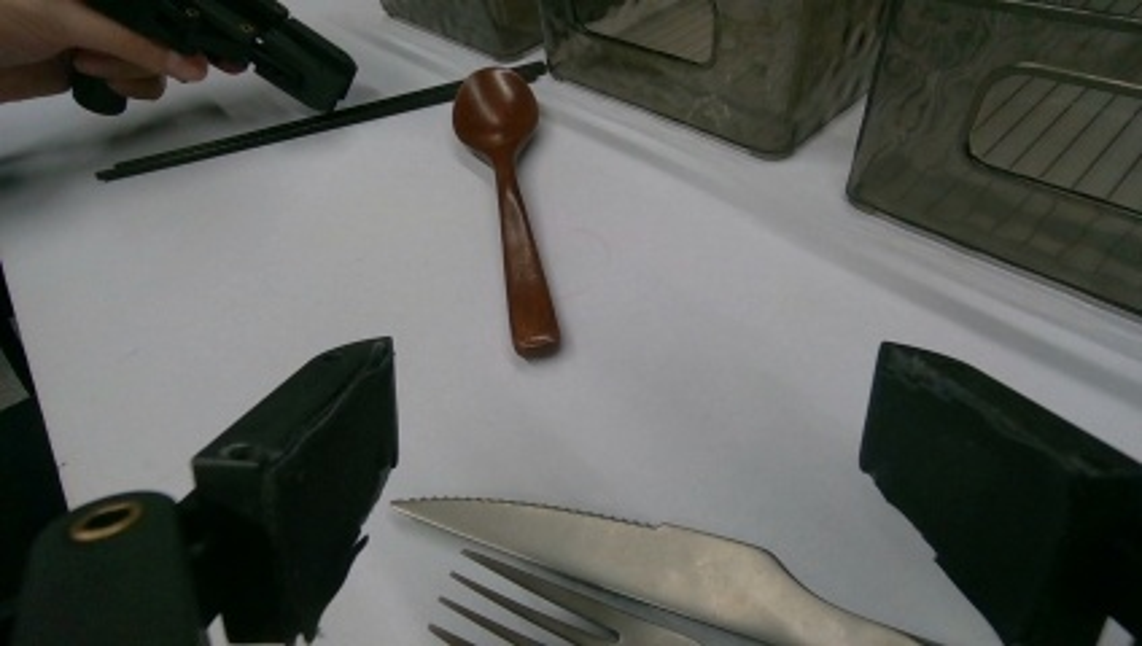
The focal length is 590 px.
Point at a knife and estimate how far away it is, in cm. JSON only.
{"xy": [688, 571], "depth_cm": 13.6}
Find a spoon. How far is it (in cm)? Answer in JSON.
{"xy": [494, 109], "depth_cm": 26.4}
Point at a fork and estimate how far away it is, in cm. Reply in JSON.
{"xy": [569, 598], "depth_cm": 13.5}
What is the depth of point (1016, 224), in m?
0.177
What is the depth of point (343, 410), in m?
0.075
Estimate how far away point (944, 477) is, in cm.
7.6
